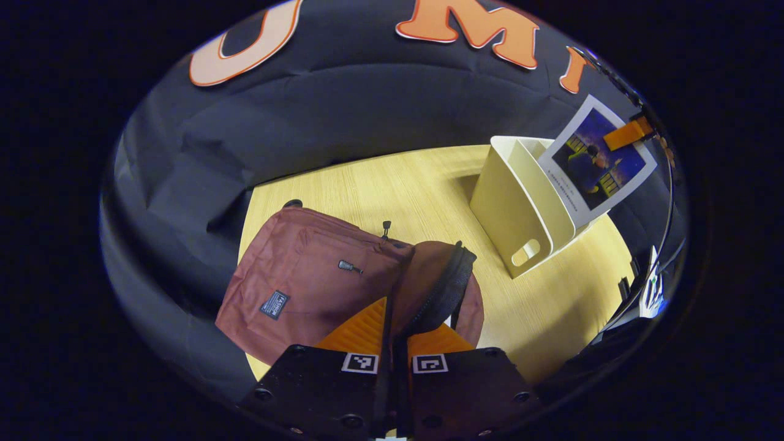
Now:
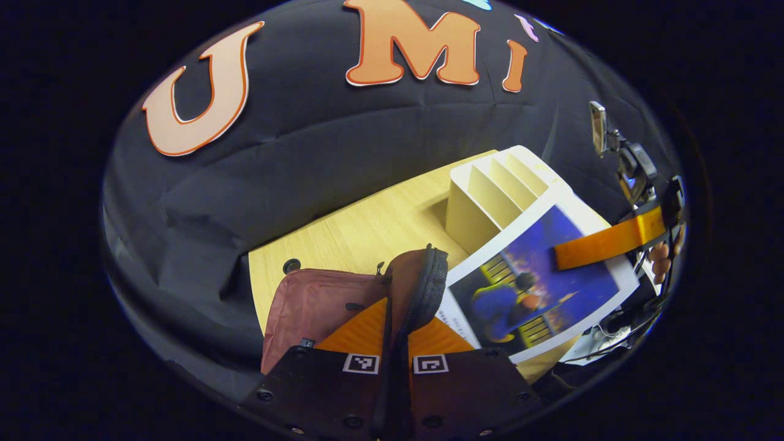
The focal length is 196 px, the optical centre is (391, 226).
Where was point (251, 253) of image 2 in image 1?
[256, 189]
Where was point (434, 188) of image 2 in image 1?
[468, 161]
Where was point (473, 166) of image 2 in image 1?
[517, 141]
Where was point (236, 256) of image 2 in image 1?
[240, 190]
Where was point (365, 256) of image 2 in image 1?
[374, 211]
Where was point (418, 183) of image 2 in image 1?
[451, 153]
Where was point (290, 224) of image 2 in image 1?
[304, 166]
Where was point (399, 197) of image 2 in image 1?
[426, 161]
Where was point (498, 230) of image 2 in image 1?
[528, 211]
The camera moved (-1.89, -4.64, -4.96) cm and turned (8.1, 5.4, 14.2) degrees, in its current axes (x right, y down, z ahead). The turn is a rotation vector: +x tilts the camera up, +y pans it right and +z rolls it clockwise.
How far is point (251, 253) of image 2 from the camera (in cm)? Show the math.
Match in image 1: (256, 189)
Lens distortion: too large to triangulate
Estimated depth ≈ 51.9 cm
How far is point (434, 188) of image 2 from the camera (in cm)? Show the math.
Match in image 1: (468, 161)
Lens distortion: too large to triangulate
Estimated depth ≈ 65.3 cm
